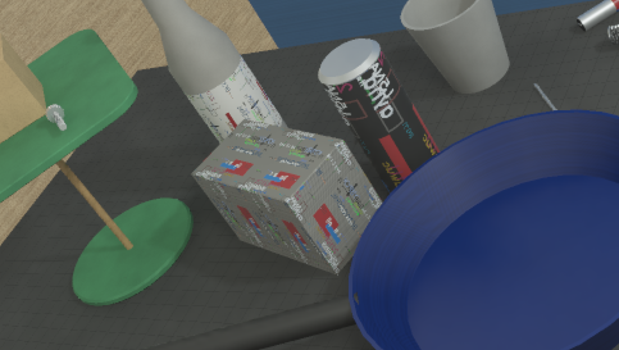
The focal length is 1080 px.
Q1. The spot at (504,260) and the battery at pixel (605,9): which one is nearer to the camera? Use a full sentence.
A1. The nearer to the camera, of the spot at (504,260) and the battery at pixel (605,9), is the spot at (504,260).

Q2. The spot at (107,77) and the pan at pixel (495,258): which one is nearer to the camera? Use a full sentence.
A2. The nearer to the camera, of the spot at (107,77) and the pan at pixel (495,258), is the pan at pixel (495,258).

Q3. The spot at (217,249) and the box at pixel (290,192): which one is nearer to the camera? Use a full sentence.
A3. The nearer to the camera, of the spot at (217,249) and the box at pixel (290,192), is the box at pixel (290,192).

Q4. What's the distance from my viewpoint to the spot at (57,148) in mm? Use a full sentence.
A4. The spot at (57,148) sits 850 mm from the camera.

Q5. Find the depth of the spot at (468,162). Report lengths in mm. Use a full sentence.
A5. The spot at (468,162) is at a depth of 825 mm.

